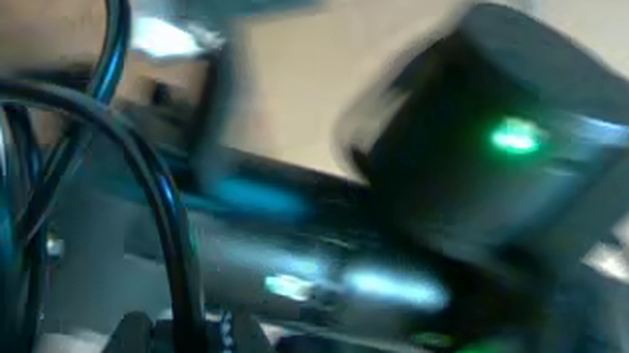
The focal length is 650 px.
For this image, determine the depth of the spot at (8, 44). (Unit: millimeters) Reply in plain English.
The spot at (8, 44) sits 459 millimeters from the camera.
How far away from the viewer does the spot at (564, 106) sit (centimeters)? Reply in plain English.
The spot at (564, 106) lies at roughly 17 centimeters from the camera.
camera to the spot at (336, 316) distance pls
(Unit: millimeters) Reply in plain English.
The camera is separated from the spot at (336, 316) by 211 millimeters.
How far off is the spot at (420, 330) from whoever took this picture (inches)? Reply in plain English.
Along the camera's viewing axis, the spot at (420, 330) is 9 inches out.
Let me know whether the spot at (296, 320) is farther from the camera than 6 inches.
Yes.
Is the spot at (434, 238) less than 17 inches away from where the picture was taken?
Yes.
